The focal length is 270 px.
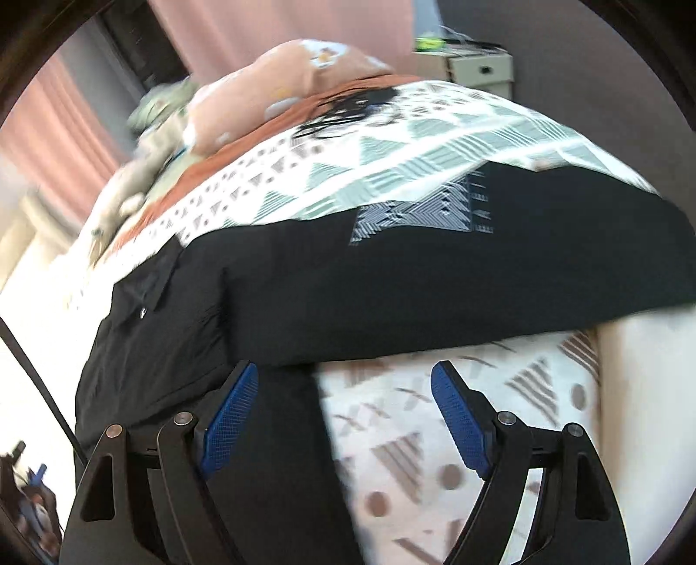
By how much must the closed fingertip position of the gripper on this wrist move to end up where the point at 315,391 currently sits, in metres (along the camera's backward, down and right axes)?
(-0.055, 0.029, -0.021)

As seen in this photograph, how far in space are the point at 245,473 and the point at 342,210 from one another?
274mm

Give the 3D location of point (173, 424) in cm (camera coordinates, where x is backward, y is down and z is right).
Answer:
(-6.5, 3.8, -5.1)

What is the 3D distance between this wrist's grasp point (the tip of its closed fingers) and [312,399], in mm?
65

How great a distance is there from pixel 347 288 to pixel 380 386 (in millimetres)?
77

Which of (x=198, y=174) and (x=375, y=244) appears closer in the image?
(x=375, y=244)

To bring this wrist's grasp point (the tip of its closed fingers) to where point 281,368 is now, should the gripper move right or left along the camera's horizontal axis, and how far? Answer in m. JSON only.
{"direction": "left", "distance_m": 0.049}

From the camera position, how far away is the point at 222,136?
24.43 inches

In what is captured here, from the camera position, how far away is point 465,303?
0.555ft

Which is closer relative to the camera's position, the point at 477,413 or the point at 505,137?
the point at 477,413

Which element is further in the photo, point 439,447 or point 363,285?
point 363,285

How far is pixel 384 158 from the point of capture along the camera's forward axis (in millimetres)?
330

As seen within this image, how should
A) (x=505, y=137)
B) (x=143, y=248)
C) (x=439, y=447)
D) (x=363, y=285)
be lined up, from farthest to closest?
(x=143, y=248) → (x=505, y=137) → (x=363, y=285) → (x=439, y=447)

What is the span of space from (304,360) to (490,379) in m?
0.130

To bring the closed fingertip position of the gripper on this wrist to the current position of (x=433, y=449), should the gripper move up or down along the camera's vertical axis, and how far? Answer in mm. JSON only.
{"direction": "down", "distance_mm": 54}

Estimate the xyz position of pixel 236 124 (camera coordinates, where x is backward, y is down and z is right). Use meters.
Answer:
(-0.610, -0.480, -0.296)

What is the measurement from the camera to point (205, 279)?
1.006 ft

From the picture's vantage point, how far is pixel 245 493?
6.02 inches

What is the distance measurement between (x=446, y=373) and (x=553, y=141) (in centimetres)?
37.3

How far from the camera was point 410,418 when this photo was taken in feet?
0.513

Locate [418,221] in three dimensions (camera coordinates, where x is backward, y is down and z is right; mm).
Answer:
(-217, -63, 62)

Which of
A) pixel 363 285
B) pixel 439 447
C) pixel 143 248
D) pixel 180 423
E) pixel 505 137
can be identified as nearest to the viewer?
pixel 180 423

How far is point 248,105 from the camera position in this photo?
59.1cm

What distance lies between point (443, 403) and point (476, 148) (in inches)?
12.70

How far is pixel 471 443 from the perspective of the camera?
6.8 centimetres

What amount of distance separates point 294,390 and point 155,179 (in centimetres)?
122.0

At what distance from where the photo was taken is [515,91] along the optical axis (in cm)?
94.2
